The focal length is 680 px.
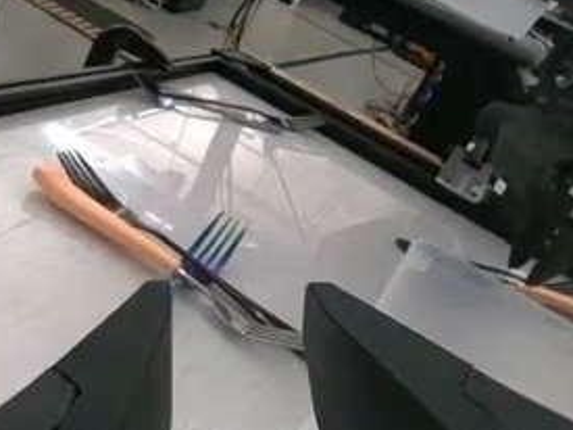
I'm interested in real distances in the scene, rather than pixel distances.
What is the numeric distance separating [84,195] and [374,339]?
0.35 m

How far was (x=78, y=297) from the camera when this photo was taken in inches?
13.65

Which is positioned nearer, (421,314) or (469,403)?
(469,403)

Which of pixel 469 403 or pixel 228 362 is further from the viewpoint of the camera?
pixel 228 362

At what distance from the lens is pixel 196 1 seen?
194.30 inches

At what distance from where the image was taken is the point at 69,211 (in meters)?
0.40

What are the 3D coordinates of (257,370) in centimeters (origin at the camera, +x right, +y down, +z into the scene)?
(-1.7, 8.2, 36.4)

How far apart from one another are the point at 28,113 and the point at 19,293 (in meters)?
0.21

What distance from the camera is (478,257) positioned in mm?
665

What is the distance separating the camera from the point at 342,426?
0.09 meters

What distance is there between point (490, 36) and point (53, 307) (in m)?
0.93

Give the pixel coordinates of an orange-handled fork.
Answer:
(113,218)

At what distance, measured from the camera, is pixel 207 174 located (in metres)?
0.55

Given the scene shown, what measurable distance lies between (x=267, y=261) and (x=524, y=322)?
0.23 meters

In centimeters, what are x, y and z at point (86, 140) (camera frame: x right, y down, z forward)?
(-15.3, -5.6, 49.8)

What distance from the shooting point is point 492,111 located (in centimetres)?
55.3

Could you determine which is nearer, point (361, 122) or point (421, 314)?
point (421, 314)

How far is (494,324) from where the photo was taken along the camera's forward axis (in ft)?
1.79
